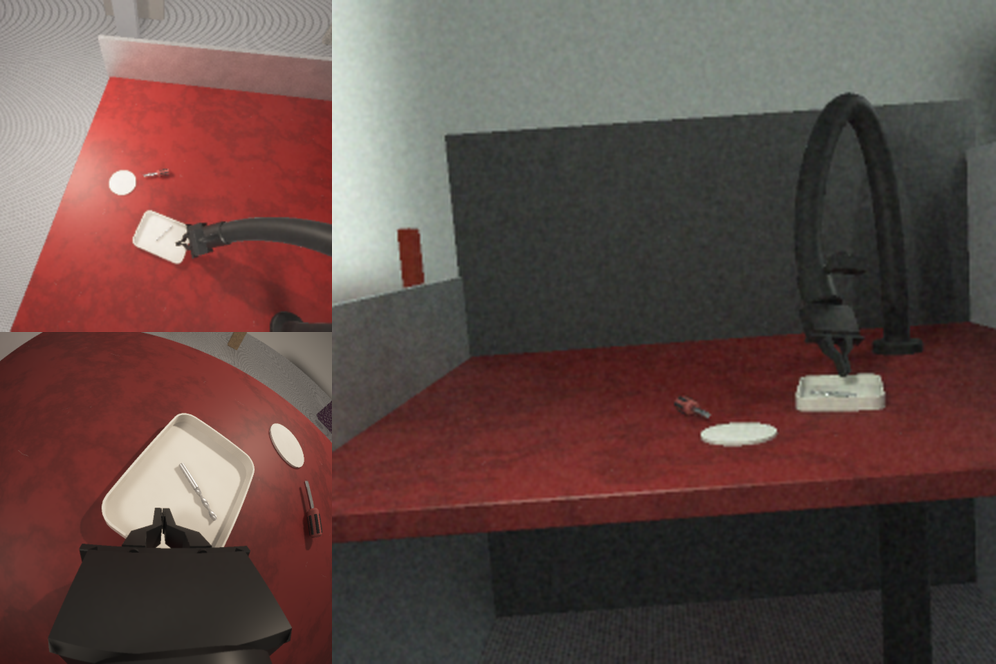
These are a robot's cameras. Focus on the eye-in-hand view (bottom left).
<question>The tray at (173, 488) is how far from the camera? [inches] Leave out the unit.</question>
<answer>7.2</answer>
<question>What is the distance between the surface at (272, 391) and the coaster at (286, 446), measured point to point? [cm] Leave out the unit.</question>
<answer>18.2</answer>
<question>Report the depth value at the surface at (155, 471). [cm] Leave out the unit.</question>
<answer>18.3</answer>
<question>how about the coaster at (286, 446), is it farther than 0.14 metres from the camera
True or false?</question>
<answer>true</answer>
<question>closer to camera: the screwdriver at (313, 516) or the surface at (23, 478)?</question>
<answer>surface at (23, 478)</answer>
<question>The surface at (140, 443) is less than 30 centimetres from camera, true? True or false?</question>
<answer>true</answer>
